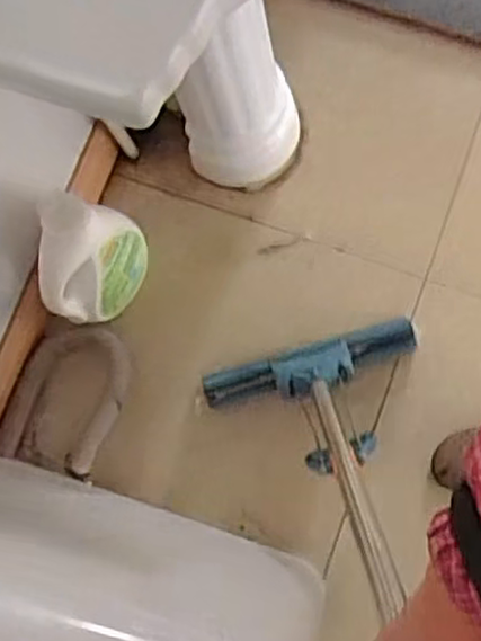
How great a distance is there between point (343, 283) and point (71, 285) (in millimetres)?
432

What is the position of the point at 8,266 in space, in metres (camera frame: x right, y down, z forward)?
(-0.351, -0.084, 1.277)

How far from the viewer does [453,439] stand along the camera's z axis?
4.066 ft

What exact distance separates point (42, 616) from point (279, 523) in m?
0.859

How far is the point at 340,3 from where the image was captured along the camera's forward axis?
143.7cm

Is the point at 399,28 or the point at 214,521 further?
the point at 399,28

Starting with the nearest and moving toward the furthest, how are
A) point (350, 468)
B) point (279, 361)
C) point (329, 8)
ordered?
point (350, 468), point (279, 361), point (329, 8)

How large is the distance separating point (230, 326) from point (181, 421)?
0.561 feet

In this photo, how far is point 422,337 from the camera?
51.45 inches

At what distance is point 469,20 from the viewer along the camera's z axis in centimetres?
139.9

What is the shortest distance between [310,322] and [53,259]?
42.9 cm

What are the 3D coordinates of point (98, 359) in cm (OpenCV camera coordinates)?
(-22.1, 6.0, 131.2)

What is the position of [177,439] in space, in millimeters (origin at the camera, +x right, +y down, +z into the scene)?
(-97, 185, 1302)

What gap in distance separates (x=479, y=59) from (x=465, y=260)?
0.369 m

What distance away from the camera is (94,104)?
0.573 metres

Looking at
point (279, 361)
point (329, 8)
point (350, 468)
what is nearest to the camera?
point (350, 468)

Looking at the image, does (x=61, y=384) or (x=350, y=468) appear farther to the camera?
(x=61, y=384)

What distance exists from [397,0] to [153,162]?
1.730 feet

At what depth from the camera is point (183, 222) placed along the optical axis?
1.369 m

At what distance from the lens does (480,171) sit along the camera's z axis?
136.7cm

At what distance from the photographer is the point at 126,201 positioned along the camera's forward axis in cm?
136.3

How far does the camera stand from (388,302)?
1327mm
